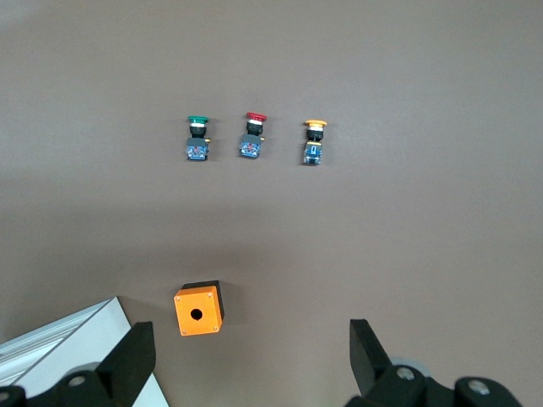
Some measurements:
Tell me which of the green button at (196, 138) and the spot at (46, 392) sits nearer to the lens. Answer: Between the spot at (46, 392) and the green button at (196, 138), the nearer to the camera turns out to be the spot at (46, 392).
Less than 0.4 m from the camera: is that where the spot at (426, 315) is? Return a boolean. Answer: False
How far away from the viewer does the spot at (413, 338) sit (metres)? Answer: The range from the camera to the spot at (413, 338) is 0.661 m.
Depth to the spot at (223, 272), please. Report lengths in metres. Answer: The scene depth at the spot at (223, 272) is 0.655 m.
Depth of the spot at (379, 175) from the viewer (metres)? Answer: The depth of the spot at (379, 175) is 0.621 m.
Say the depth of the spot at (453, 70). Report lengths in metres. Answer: The distance from the camera to the spot at (453, 70) is 0.593 m.
